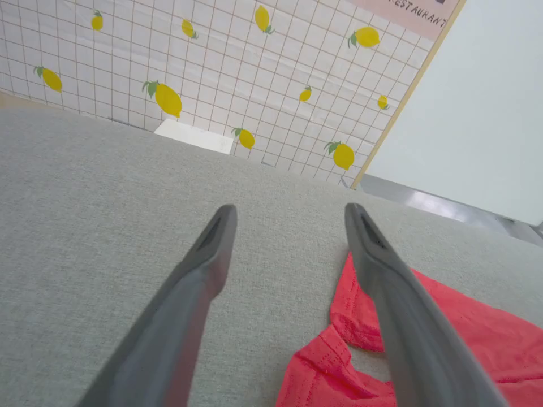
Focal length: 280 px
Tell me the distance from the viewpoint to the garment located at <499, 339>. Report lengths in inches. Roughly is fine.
Its depth is about 10 in.

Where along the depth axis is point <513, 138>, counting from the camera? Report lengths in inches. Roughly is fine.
Its depth is about 43 in.

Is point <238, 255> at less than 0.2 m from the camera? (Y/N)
N

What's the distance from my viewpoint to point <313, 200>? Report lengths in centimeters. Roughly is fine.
38 cm, roughly.

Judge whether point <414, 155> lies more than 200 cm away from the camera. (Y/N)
N

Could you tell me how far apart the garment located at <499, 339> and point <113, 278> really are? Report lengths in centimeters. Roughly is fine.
I get 35 cm.

